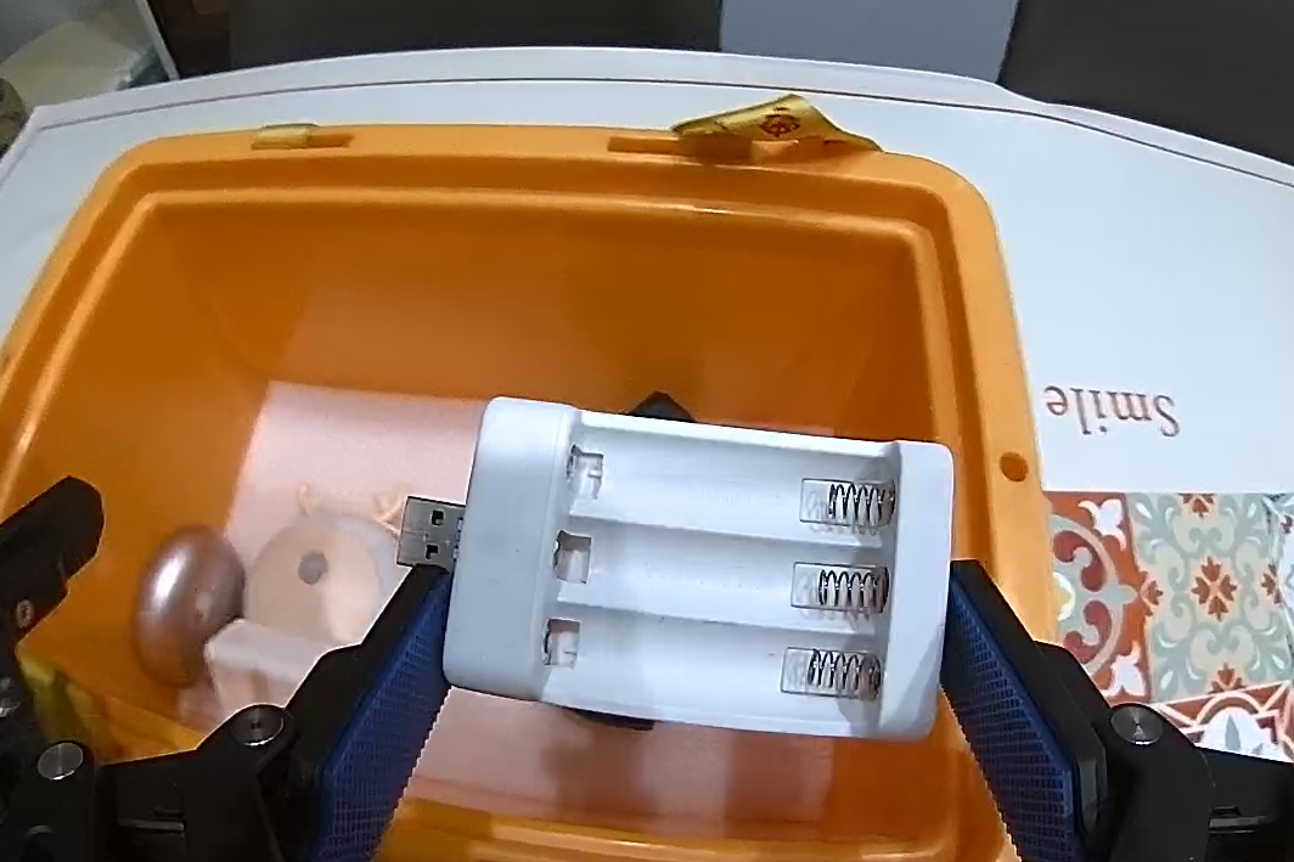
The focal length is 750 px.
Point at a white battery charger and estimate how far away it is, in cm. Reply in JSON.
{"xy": [709, 576], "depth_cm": 11.2}
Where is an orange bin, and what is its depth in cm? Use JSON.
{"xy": [975, 297], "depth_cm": 17.9}
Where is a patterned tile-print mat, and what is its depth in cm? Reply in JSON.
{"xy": [1292, 586], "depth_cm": 28.2}
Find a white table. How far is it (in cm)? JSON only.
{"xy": [1170, 175], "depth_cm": 43.6}
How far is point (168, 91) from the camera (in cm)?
46.0
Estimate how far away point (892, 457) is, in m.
0.115
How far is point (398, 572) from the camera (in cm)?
24.3
